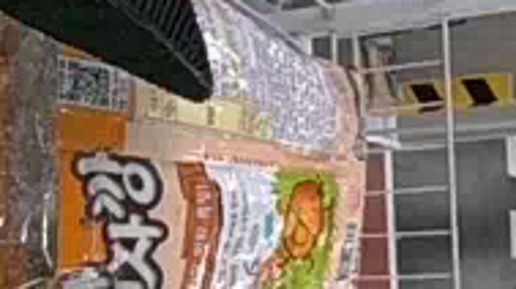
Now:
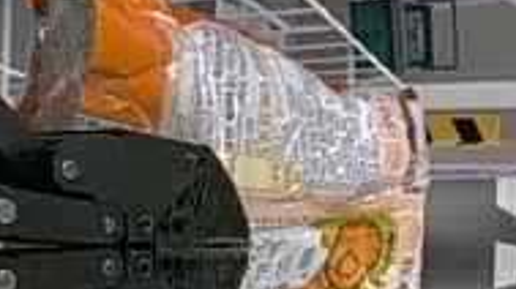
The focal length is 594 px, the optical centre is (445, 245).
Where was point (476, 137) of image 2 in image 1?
[488, 98]
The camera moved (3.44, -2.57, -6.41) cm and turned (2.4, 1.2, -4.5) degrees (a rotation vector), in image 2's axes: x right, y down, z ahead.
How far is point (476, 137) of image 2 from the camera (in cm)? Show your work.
In image 1: (488, 98)
Lens distortion: small
Corrected for the turn = (488, 98) rotated by (-2.4, -1.2, 4.5) degrees = (485, 128)
Shift in x = 485 - 476 = 9 px, too small to triangulate
Depth ≈ 208.0 cm
